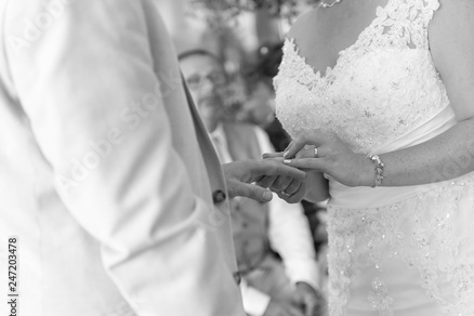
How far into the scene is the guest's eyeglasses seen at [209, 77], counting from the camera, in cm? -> It's roughly 318.8 cm from the lens.
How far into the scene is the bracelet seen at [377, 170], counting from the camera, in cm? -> It's roughly 199.1 cm from the lens.
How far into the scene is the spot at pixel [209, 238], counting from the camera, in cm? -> It's roughly 145.1 cm from the lens.
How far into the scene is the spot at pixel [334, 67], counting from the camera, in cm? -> It's roughly 216.6 cm from the lens.
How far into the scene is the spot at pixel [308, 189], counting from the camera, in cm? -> It's roughly 222.7 cm from the lens.
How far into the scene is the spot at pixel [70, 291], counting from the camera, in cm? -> It's roughly 148.9 cm from the lens.
